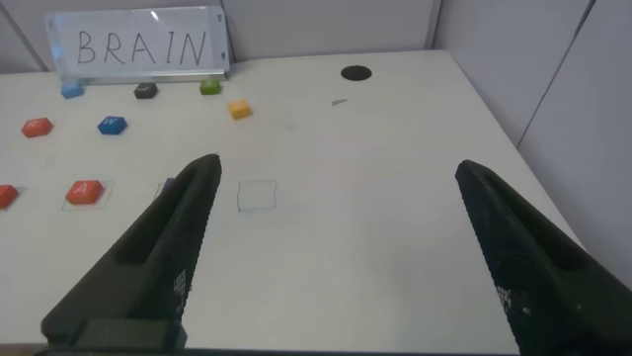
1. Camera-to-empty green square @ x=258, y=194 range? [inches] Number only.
16.2
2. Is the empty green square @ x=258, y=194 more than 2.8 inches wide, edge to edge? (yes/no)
No
